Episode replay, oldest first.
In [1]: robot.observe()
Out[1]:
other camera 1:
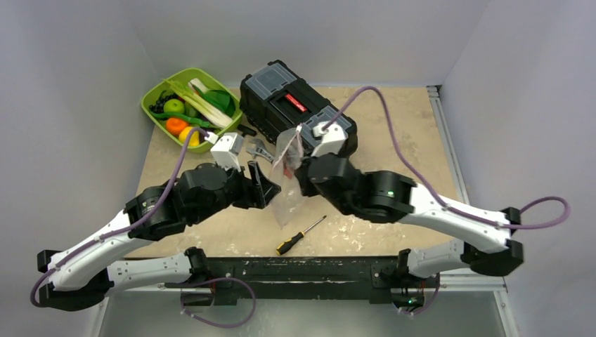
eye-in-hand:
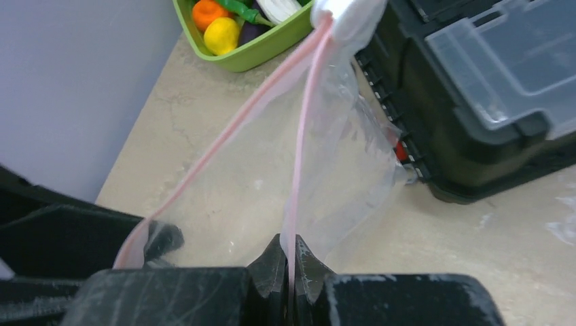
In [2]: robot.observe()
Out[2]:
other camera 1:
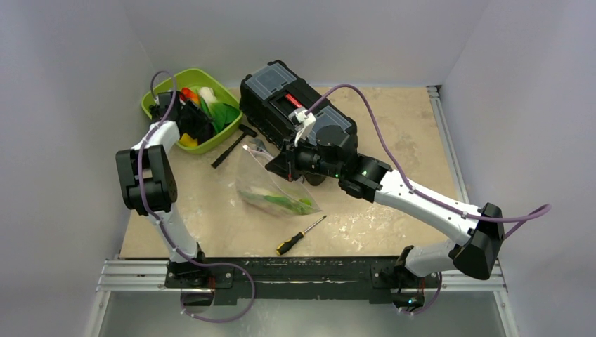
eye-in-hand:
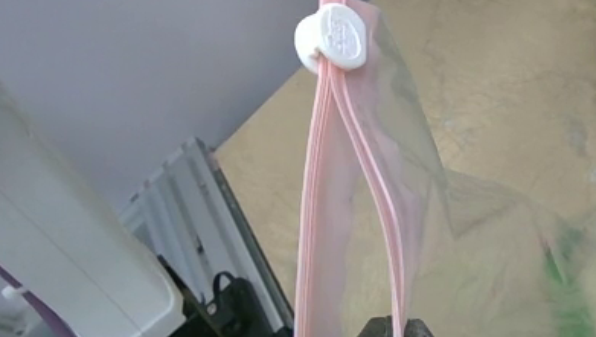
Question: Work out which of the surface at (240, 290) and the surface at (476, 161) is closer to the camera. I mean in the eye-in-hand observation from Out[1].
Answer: The surface at (240, 290).

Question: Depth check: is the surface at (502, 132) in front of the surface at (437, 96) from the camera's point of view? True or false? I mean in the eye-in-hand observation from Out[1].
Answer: True.

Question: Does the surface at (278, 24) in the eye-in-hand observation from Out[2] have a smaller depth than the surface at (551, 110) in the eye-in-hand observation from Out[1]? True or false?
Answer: False.

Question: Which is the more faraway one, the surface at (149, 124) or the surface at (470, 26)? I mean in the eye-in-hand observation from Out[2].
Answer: The surface at (149, 124).

